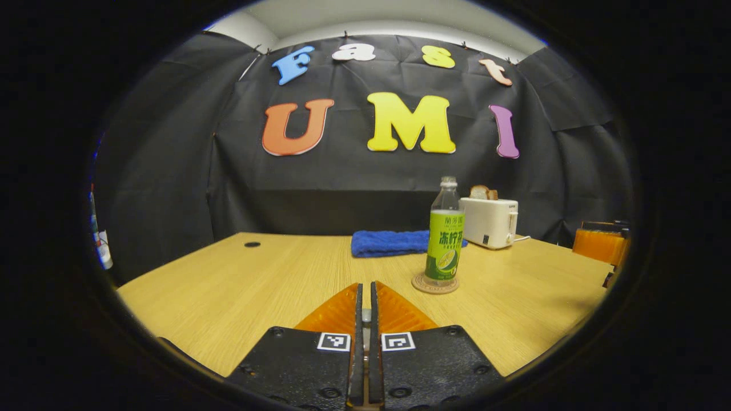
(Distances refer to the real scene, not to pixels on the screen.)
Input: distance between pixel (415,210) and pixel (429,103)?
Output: ~0.498 metres.
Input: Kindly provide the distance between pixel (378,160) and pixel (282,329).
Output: ~0.607 metres.
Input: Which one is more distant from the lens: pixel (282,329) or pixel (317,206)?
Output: Pixel (317,206).
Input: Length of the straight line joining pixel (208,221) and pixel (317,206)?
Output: ~0.514 metres.
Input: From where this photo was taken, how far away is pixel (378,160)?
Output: ~0.606 metres.
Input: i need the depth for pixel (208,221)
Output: ~0.567 metres.
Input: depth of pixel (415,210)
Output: ~0.615 metres.
